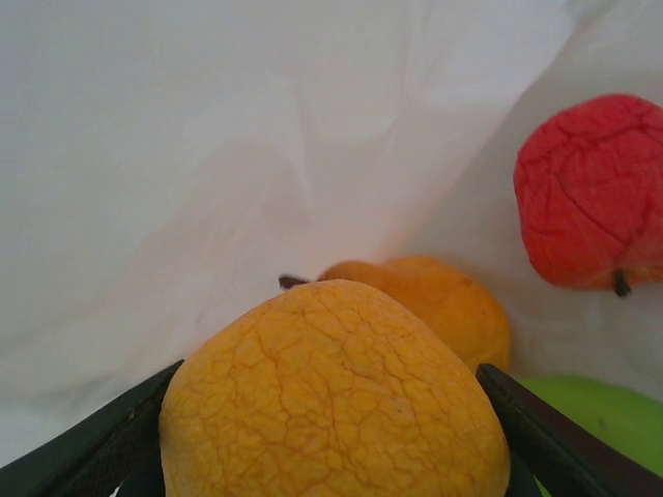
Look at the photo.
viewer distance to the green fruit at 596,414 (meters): 0.109
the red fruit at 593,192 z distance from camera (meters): 0.122
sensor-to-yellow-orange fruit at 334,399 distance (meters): 0.071
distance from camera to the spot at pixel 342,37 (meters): 0.301
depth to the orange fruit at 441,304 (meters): 0.155
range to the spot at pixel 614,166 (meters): 0.118
